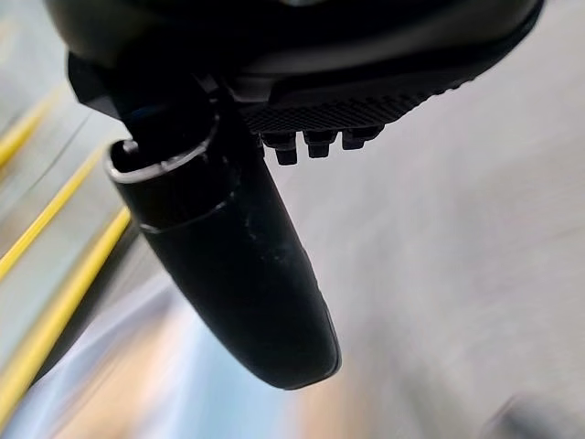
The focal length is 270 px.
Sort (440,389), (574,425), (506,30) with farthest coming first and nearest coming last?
(440,389)
(574,425)
(506,30)

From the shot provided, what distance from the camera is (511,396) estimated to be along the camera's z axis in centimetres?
20.2

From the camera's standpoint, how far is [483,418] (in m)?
0.20

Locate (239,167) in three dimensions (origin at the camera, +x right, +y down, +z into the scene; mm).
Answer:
(-9, -11, 49)

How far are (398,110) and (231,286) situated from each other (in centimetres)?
5.2

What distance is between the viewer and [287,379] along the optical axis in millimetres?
78

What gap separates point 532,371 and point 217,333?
0.828 ft

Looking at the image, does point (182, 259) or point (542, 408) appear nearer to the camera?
point (182, 259)

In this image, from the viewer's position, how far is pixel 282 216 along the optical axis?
0.06m

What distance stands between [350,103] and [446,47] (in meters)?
0.02

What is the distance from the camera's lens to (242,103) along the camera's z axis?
5.2 cm

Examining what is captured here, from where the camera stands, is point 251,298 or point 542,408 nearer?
point 251,298

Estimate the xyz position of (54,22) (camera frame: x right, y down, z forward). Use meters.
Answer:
(-0.035, -0.030, 0.040)

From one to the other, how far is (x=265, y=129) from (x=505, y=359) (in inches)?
10.24

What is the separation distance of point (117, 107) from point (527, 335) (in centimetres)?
29.4

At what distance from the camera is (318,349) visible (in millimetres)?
81

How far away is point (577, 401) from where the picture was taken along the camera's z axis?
0.594 feet

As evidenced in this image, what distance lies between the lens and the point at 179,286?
0.190 ft

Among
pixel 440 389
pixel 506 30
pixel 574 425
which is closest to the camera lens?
pixel 506 30

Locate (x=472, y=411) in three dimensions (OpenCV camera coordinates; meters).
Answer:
(0.135, 0.139, 0.208)

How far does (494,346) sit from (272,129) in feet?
0.85

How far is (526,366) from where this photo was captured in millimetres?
207
